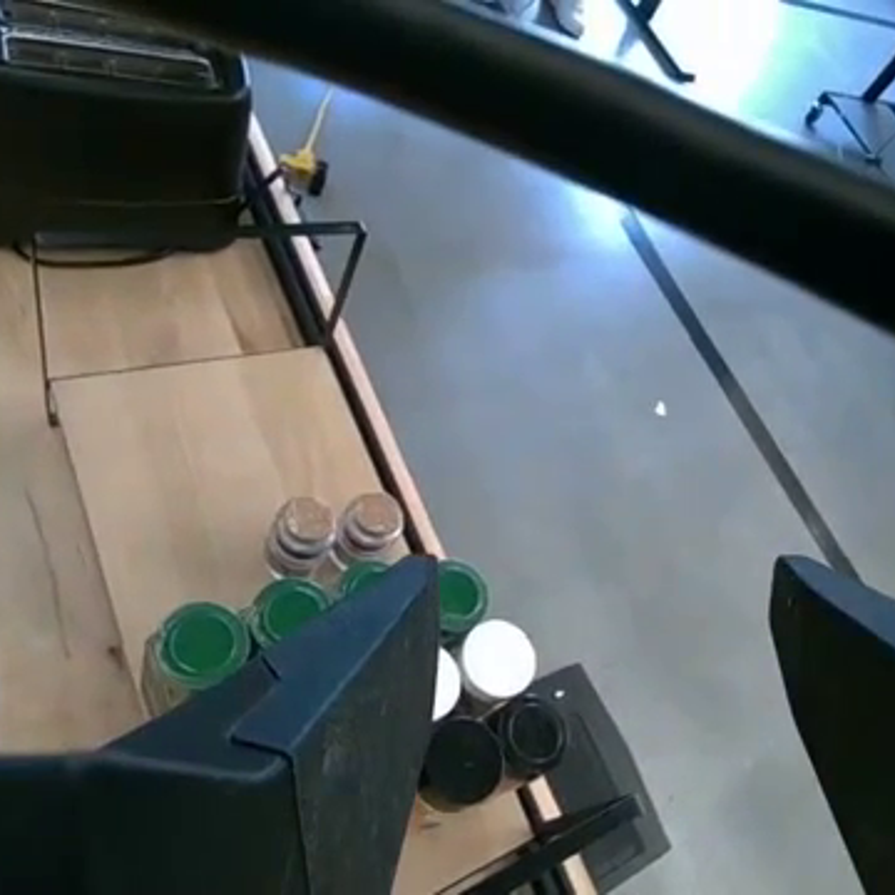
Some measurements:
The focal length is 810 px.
If the image were flipped left-to-right, on which side of the small jar located at (302,535) would the green-labelled jar located at (461,585) be, right or left?

left

If a bug swapped left and right in a detector, which object would it wrongly call the right one, the green-lidded jar located at (289,600) or the green-labelled jar located at (461,585)?

the green-lidded jar

Suppose someone nudged the green-lidded jar located at (289,600) farther from the gripper. In the camera's view, would it shift left or right?

left

From the camera's view, which side of the gripper, left or right, is the same side the small jar located at (302,535) is on?

left

